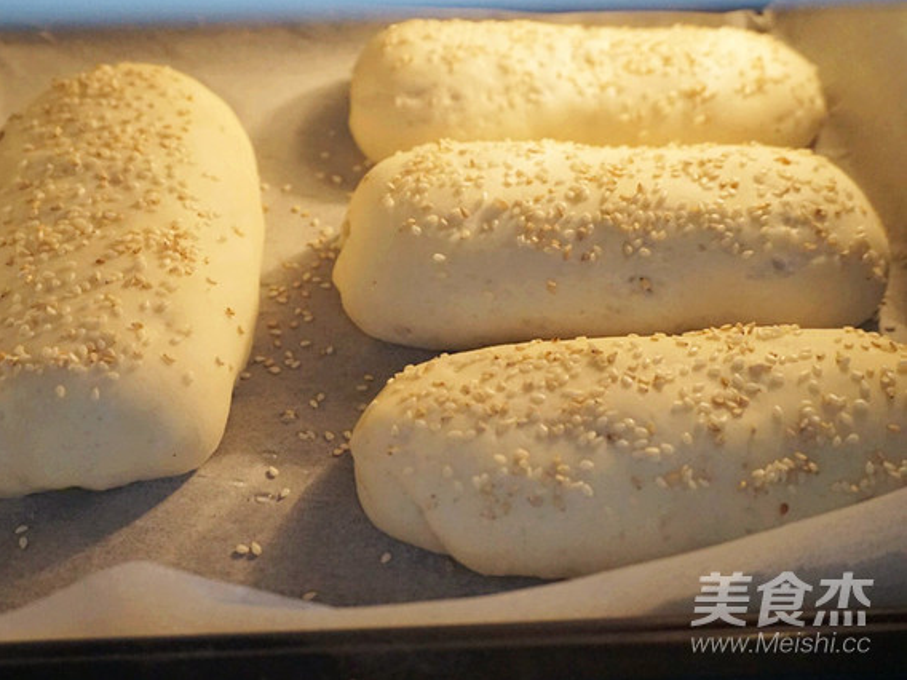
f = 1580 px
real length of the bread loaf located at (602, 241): 0.14 meters
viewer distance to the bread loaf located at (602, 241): 0.41 meters
